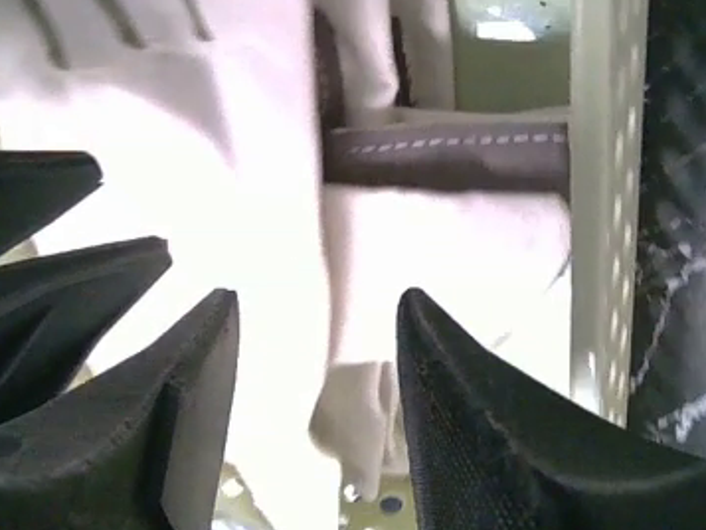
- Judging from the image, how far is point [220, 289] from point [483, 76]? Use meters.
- Roughly 0.101 m.
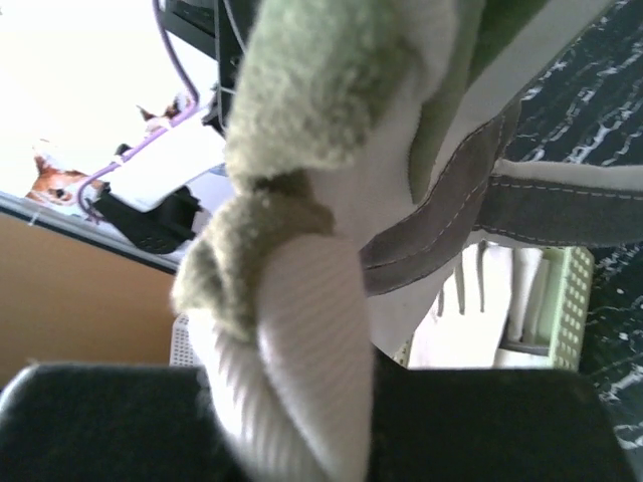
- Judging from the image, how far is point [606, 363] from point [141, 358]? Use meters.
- Roughly 1.312 m.
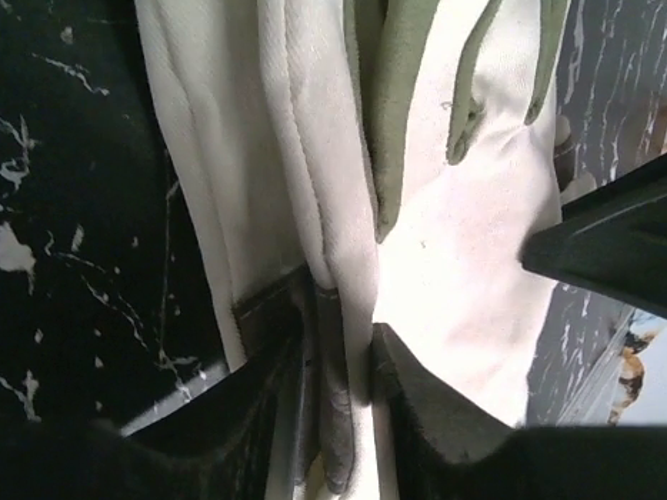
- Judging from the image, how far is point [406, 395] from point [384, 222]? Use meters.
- Roughly 0.055 m.
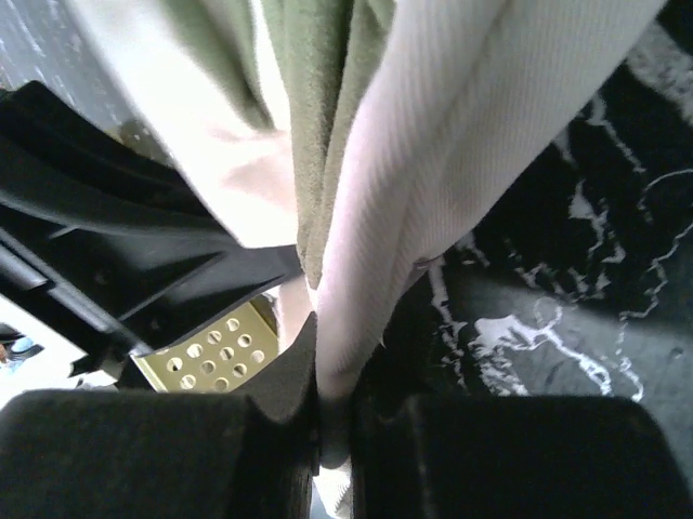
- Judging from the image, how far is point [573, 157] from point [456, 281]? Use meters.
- Roughly 0.060 m.
